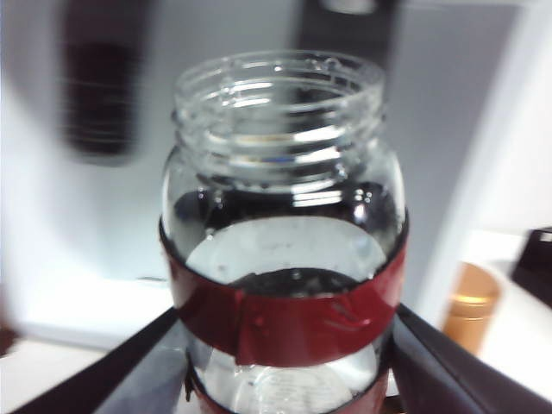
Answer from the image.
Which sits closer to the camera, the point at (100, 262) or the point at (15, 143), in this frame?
point at (15, 143)

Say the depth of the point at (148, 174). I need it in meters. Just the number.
0.209

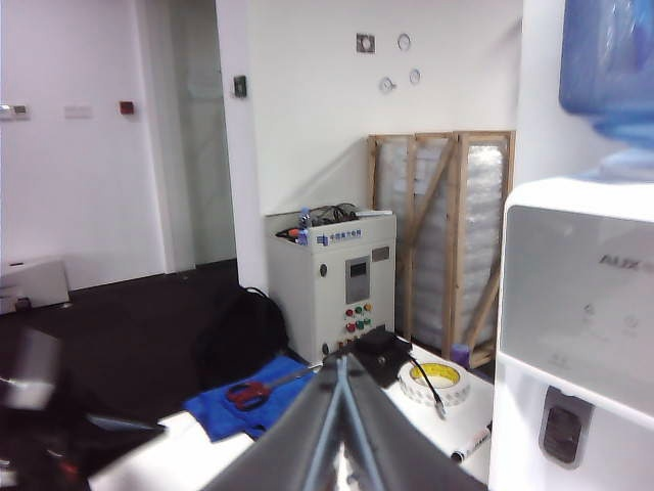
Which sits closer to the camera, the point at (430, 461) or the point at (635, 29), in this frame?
point at (430, 461)

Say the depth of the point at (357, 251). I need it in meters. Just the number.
2.097

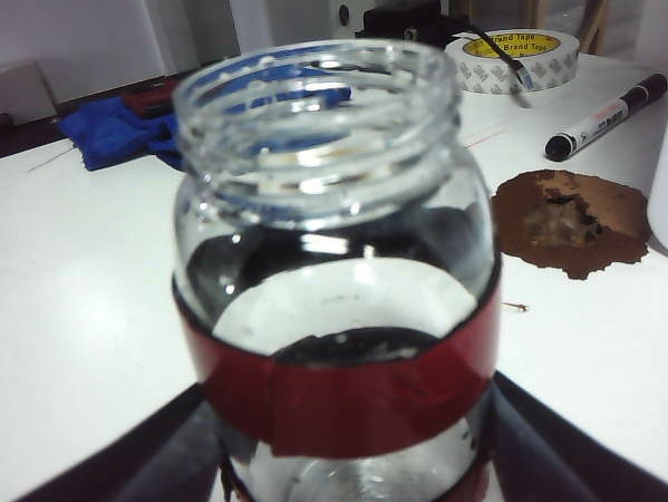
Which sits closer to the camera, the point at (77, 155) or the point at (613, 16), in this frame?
point at (77, 155)

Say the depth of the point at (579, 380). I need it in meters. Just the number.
0.179

